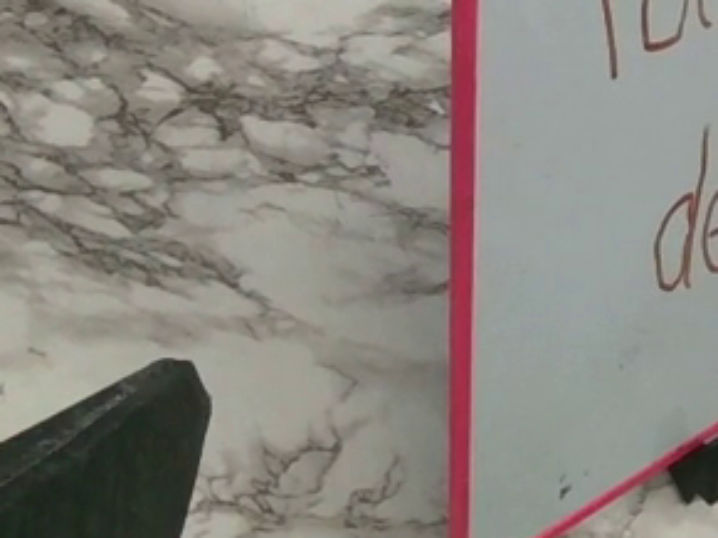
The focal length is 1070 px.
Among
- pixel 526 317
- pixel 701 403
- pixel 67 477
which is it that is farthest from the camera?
pixel 701 403

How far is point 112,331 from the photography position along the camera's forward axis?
415mm

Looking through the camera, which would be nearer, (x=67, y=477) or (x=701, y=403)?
(x=67, y=477)

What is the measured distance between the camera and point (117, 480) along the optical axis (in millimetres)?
124

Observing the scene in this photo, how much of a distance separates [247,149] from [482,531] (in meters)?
0.20

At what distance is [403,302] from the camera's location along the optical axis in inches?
18.20

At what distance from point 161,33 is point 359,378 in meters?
0.18

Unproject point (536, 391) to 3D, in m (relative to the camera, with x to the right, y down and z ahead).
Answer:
(0.061, 0.041, 0.358)

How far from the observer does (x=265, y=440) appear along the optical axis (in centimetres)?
41.2

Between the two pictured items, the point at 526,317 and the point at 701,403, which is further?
the point at 701,403

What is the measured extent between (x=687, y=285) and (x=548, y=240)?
8.8 centimetres

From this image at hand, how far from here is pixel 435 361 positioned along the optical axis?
454 millimetres

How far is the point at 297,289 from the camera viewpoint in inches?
17.69

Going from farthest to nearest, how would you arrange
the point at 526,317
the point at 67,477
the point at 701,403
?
the point at 701,403, the point at 526,317, the point at 67,477

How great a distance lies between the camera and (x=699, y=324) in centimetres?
41.0

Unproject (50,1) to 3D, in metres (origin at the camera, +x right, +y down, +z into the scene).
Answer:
(-0.126, -0.113, 0.481)

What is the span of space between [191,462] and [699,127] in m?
0.27

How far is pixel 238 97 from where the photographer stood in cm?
48.9

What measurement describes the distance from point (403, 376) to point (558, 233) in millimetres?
130

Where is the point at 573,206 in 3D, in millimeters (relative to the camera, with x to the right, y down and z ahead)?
(69, -20, 336)

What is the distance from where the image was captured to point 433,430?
437 mm

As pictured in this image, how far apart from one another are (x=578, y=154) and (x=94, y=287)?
193 millimetres
